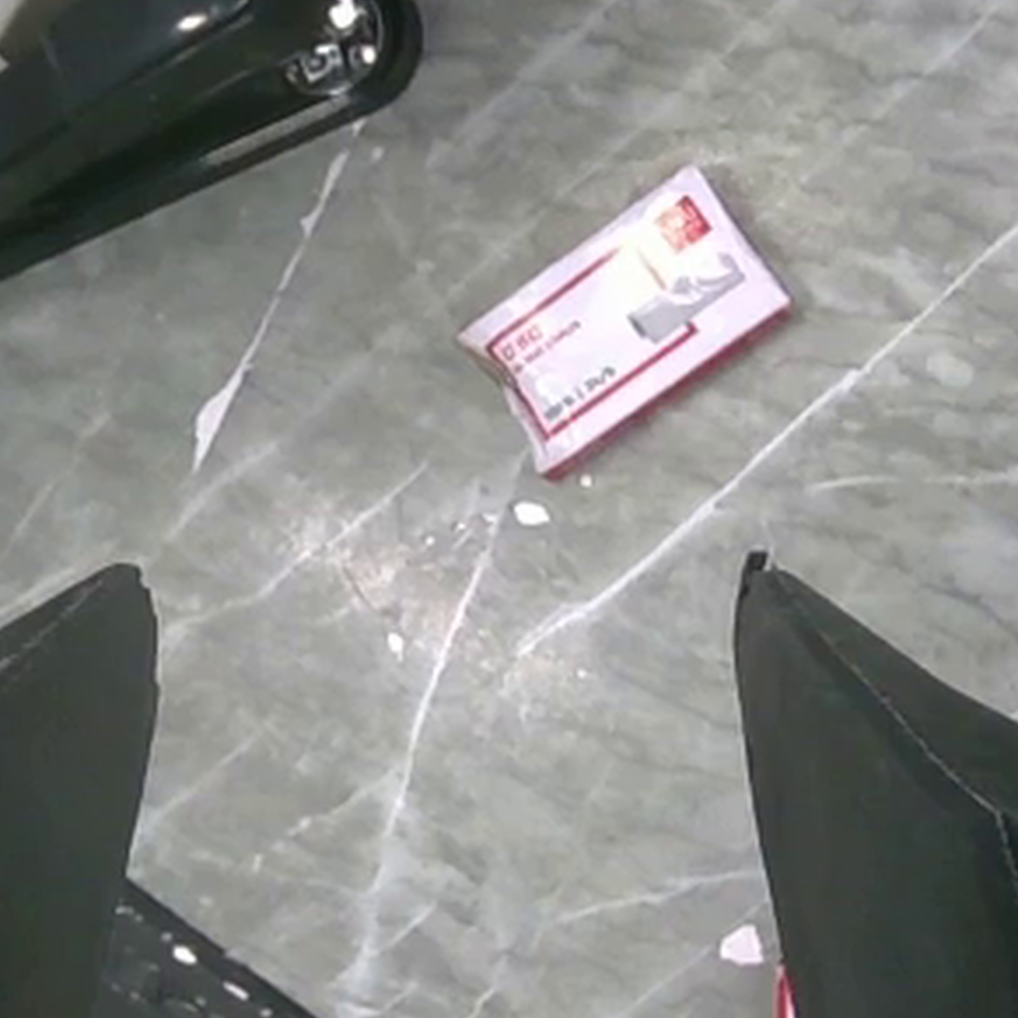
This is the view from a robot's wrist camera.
[request] Please check if the small red-and-white packet located at (662, 292)'s width goes beyond 7.6 centimetres.
[reply] no
[request] I'd like the distance from the camera to the small red-and-white packet located at (662, 292). (in centimetres)
[reply] About 30.2 centimetres from the camera.
[request] Length of the small red-and-white packet located at (662, 292)? (in centimetres)
[reply] Around 6.3 centimetres, longest side.
